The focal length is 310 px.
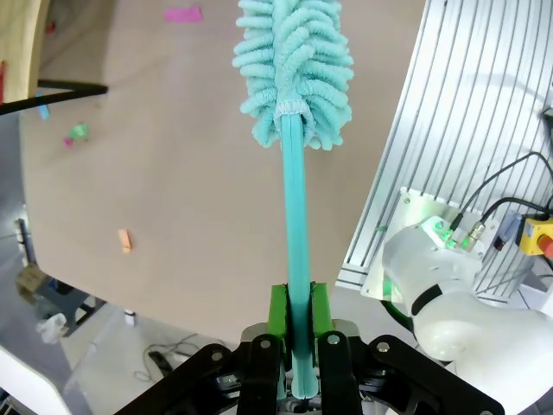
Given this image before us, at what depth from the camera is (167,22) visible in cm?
34.0

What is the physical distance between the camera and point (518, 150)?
1.592ft

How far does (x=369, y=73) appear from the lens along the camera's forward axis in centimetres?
34.9

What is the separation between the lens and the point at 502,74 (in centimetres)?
43.8

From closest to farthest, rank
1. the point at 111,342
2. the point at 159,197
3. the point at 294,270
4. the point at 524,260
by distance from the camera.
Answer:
the point at 294,270 → the point at 159,197 → the point at 524,260 → the point at 111,342

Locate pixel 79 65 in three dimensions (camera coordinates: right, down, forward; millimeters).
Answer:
(-303, -223, 368)

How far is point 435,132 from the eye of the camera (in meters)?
0.50

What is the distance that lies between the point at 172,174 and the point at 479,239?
0.58 metres

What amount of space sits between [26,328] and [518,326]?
3.08 meters

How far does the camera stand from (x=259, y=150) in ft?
1.32

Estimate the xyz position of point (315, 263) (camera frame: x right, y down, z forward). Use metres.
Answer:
(0.052, 0.074, 0.462)

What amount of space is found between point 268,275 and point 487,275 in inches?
19.91

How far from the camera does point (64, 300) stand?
1.38 metres

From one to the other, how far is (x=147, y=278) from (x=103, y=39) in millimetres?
396

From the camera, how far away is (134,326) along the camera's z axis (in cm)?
183.6

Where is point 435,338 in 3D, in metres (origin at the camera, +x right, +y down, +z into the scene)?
(0.210, 0.170, 0.368)

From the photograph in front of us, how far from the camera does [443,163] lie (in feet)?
1.70

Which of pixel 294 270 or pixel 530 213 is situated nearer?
pixel 294 270

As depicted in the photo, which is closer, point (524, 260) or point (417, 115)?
point (417, 115)

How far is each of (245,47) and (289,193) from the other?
76 mm

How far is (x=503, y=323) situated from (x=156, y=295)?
0.54 m

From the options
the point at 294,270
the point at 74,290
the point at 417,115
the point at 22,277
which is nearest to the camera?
the point at 294,270

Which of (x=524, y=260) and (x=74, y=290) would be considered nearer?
(x=524, y=260)
